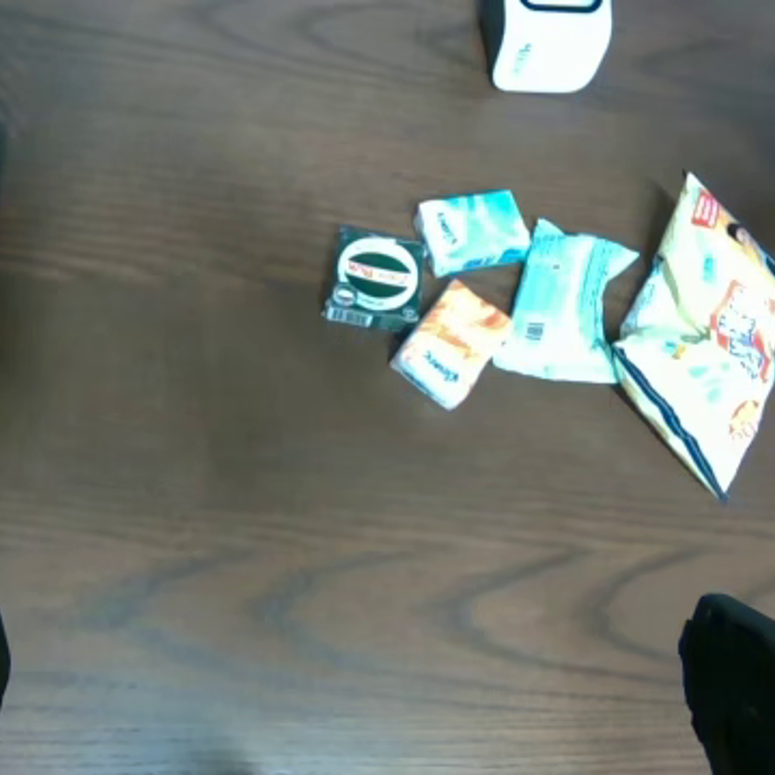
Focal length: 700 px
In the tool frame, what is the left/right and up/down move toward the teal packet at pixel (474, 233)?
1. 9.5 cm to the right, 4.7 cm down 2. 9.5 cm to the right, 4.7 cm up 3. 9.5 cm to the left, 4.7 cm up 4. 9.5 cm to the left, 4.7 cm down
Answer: 1
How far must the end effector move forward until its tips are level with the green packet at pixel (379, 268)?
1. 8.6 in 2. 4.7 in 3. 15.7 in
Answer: 3
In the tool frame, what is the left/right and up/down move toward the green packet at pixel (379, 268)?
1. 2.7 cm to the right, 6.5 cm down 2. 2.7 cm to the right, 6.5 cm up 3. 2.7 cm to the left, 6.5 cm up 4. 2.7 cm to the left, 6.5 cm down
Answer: 1
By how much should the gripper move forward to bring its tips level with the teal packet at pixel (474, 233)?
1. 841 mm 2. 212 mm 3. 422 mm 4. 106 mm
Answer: 3
